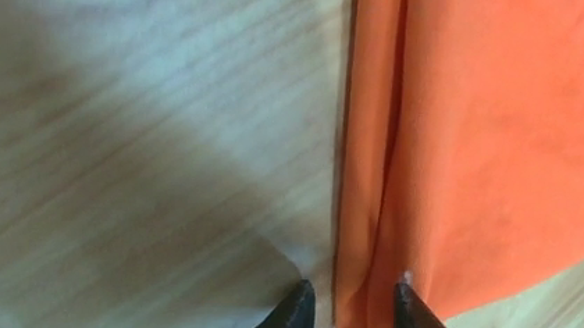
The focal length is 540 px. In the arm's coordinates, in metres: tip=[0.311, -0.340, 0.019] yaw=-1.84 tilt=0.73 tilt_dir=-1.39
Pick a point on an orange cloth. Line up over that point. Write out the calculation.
Orange cloth: pixel (558, 38)
Going straight down, the gripper lands at: (338, 289)
Gap right in the picture ≈ 0.073 m
Gap up in the picture ≈ 0.060 m
Picture right, in the arm's axes = (cos(yaw), sin(yaw)) = (cos(-1.84), sin(-1.84)) = (-0.266, -0.964)
Picture up, in the arm's axes = (-sin(yaw), cos(yaw)) = (0.964, -0.266)
Move = gap right · picture right + gap up · picture up = 0.073 · (-0.266, -0.964) + 0.060 · (0.964, -0.266) = (0.038, -0.086) m
Target = tip + move = (0.311, -0.340) + (0.038, -0.086) = (0.349, -0.426) m
Length of the move = √(0.038² + (-0.086)²) = 0.094 m
Lined up before the move (within 0.02 m)? 0.094 ≥ 0.02, so no
